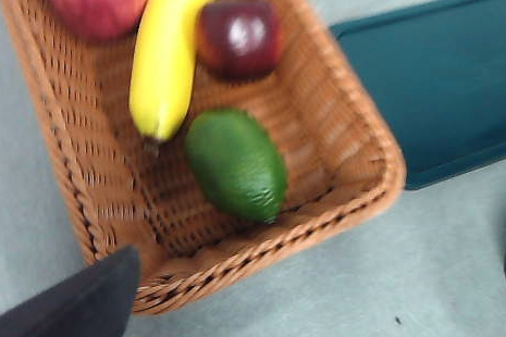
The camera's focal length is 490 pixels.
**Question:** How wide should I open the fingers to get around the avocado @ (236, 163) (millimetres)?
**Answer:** about 54 millimetres

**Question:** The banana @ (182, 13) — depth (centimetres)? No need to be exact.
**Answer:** about 36 centimetres

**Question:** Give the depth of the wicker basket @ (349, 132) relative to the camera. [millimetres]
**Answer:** about 345 millimetres

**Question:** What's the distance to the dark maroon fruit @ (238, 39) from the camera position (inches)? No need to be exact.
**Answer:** about 13 inches

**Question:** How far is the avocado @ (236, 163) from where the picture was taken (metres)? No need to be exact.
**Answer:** about 0.31 metres

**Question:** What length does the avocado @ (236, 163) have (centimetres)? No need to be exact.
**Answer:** about 8 centimetres

